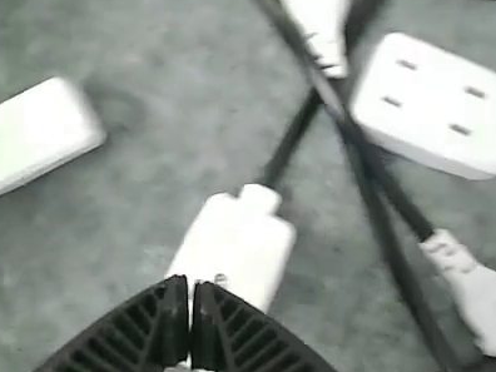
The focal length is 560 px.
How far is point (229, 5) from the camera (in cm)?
19.1
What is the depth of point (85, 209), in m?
0.185
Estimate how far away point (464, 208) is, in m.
0.184
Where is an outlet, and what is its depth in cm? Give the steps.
Position in the image: (437, 109)
Edges: (427, 165), (471, 61)
Span in pixels = √((471 - 427)² + (165 - 61)²) = 113 px
Real span ≈ 3.3 cm
Depth = focal length × real span / span in pixels = 560 × 3.3 / 113 = 16.4 cm
